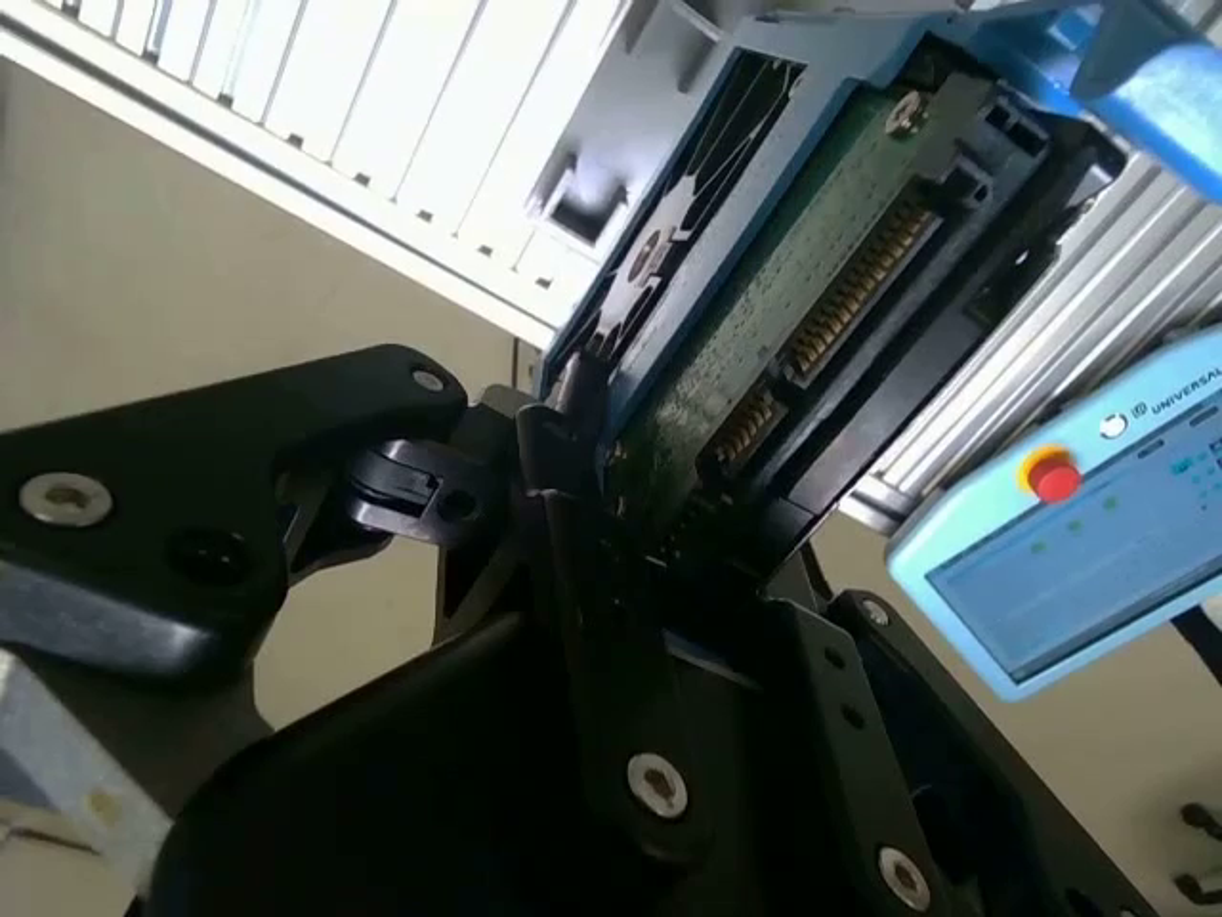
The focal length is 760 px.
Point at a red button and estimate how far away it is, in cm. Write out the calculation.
Pixel: (1054, 478)
Edge pixels: (1034, 492), (1074, 466)
Span in pixels = √((1074 - 1034)² + (492 - 466)²) = 48 px
Physical span ≈ 2.9 cm
Distance from the camera = focal length · physical span / span in pixels = 760 · 2.9 / 48 = 45.9 cm
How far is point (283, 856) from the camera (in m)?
0.055
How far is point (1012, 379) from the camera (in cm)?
50.6
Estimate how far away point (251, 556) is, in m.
0.071
